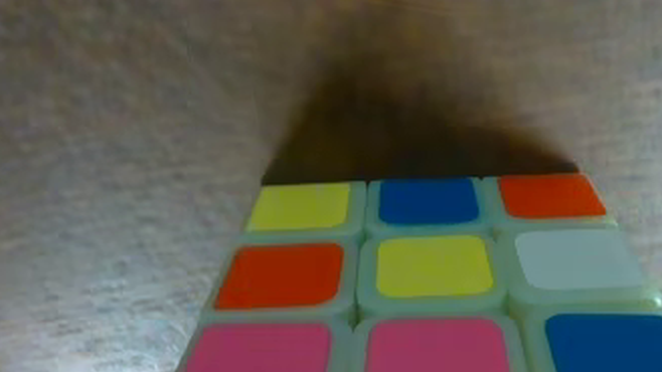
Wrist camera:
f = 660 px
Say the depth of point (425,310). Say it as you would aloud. Seven centimetres
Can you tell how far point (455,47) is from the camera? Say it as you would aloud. Ten centimetres
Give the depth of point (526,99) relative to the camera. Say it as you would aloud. Ten centimetres
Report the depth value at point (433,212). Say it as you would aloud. Ten centimetres
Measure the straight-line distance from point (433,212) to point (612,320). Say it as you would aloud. Three centimetres
